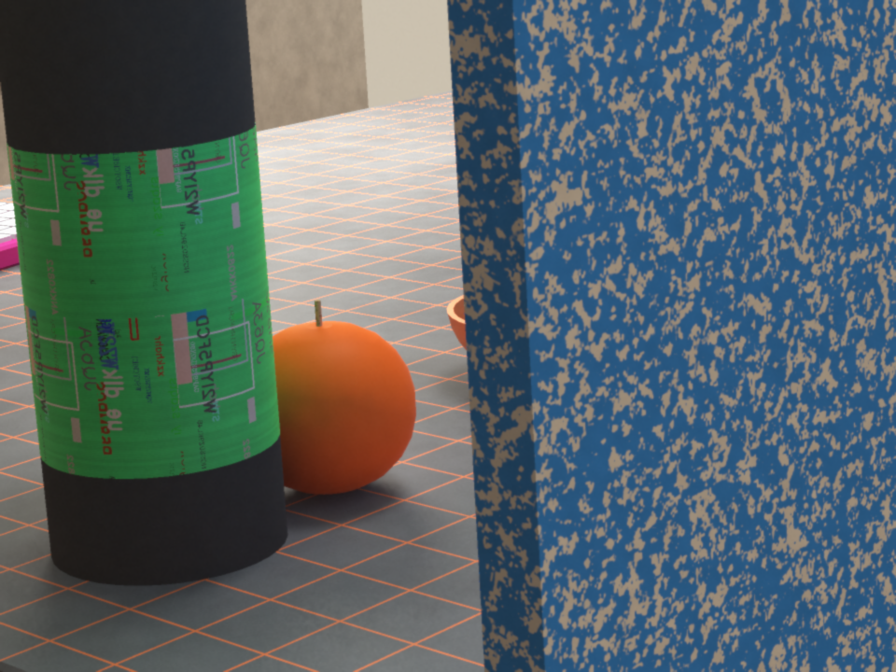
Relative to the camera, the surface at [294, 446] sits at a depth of 837 mm.
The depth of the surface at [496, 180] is 507 mm.
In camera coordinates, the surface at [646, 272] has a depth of 541 mm.
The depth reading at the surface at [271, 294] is 1207 mm.
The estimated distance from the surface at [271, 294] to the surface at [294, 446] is 378 mm.
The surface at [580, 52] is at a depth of 511 mm.
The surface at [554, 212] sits 512 mm from the camera.
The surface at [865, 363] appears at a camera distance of 622 mm.
